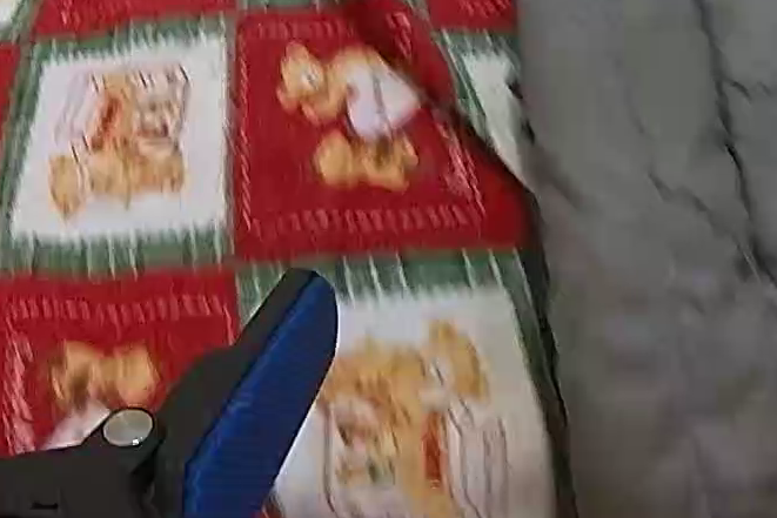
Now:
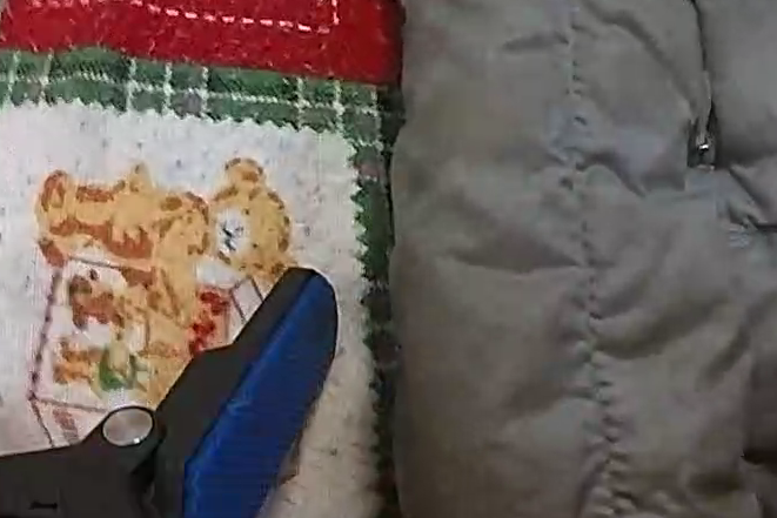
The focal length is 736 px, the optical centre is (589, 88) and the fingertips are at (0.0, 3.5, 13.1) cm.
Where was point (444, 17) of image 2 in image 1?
[567, 213]
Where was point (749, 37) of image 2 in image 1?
[775, 175]
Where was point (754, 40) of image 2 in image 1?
out of view
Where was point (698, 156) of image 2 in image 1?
[745, 270]
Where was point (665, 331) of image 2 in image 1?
[733, 399]
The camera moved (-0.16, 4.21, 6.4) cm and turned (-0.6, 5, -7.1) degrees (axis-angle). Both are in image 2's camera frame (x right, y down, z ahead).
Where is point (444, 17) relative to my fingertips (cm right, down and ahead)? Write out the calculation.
Same point in image 1: (567, 213)
Lens distortion: small
Corrected for the turn = (567, 213) rotated by (0.6, -5, 7.1) degrees = (488, 198)
Parallax in y = 198 - 17 = 181 px
Pixels from centre = 198 - 88 = 110 px
Depth = (focal length · move down - pixels from centre · move ahead) / parallax = (736 · 4.21 - 110 · 6.4) / 181 = (3098.56 - 704) / 181 = 2394.56 / 181 = 13.2 cm
Right of the camera = (x - centre x) · depth / focal length = (444 - 589) · 13.2 / 736 = -2.6 cm
Down from the camera = (y - centre y) · depth / focal length = (17 - 88) · 13.2 / 736 = -1.3 cm
Offset = (right, down, depth) - fingertips = (-2.6, -1.3, 13.2) - (0.0, 3.5, 13.1) = (-2.6, -4.8, 0.1) cm
Between the fingers? no
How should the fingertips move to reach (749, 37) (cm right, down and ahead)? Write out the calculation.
Same point in image 1: (775, 175)
Lens distortion: small
Corrected for the turn = (775, 175) rotated by (0.6, -5, 7.1) degrees = (697, 184)
Parallax in y = 184 - 37 = 147 px
Pixels from centre = 184 - 88 = 96 px
Depth = (focal length · move down - pixels from centre · move ahead) / parallax = (736 · 4.21 - 96 · 6.4) / 147 = (3098.56 - 614.4) / 147 = 2484.16 / 147 = 16.9 cm
Right of the camera = (x - centre x) · depth / focal length = (749 - 589) · 16.9 / 736 = 3.7 cm
Down from the camera = (y - centre y) · depth / focal length = (37 - 88) · 16.9 / 736 = -1.2 cm
Offset = (right, down, depth) - fingertips = (3.7, -1.2, 16.9) - (0.0, 3.5, 13.1) = (3.7, -4.7, 3.8) cm
Between the fingers? no
